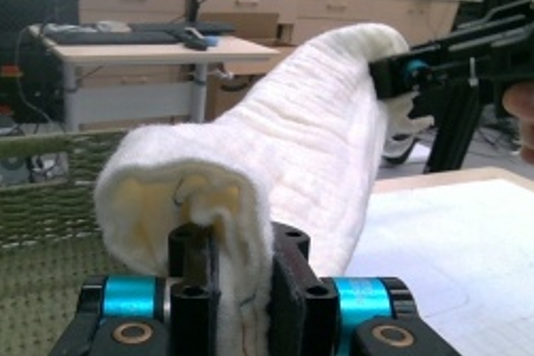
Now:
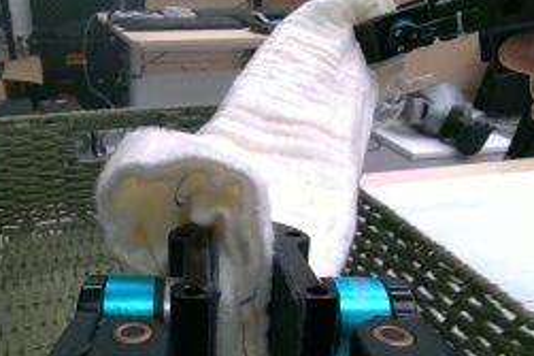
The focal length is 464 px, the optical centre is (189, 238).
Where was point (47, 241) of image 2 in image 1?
out of view
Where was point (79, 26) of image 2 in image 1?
[12, 38]
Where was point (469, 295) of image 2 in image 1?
hidden
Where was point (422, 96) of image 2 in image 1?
hidden
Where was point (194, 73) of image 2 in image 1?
[131, 87]
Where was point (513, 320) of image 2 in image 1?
hidden
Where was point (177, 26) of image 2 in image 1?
[110, 41]
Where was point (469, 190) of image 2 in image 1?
[379, 207]
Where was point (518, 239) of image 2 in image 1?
[420, 255]
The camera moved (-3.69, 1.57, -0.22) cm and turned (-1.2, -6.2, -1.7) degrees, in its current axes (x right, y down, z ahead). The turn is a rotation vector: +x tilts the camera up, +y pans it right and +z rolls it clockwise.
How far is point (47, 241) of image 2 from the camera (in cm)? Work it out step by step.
In image 1: out of view, so can't triangulate
Depth ≈ 44.5 cm
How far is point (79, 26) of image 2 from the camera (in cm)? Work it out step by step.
In image 1: (12, 38)
Lens distortion: small
With the camera's turn undone = (12, 38) rotated by (1.2, 6.2, 1.7) degrees = (72, 29)
Shift in x = 72 - 79 = -7 px, too small to triangulate
Depth ≈ 270.8 cm
